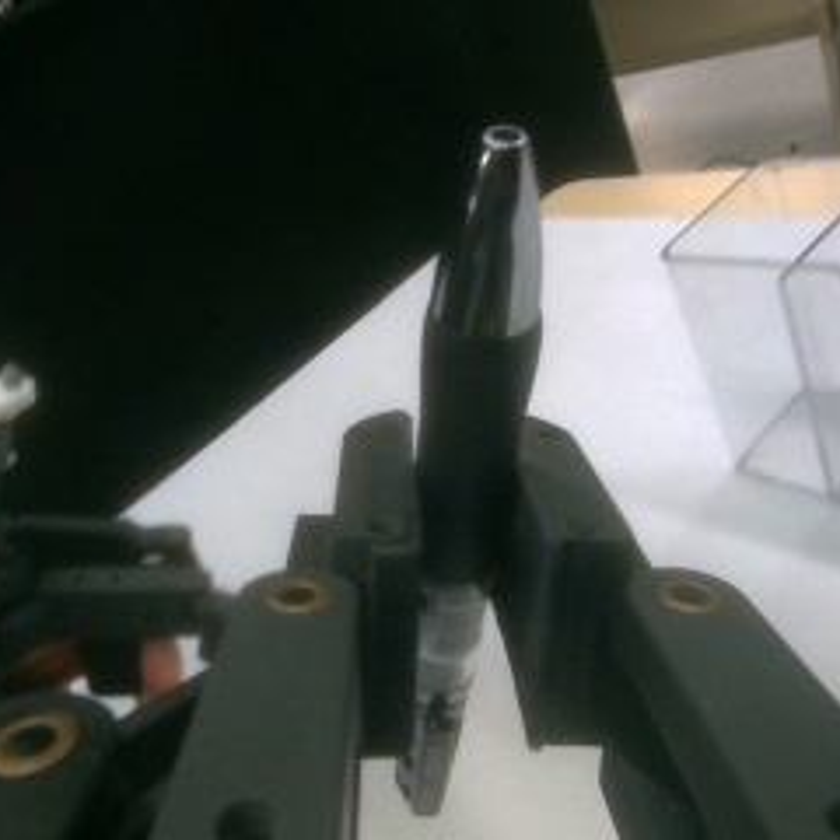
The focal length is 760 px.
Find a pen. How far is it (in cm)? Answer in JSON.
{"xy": [481, 341], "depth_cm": 7.5}
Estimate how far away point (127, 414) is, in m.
1.150
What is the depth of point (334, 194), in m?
1.292
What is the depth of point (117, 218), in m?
1.124
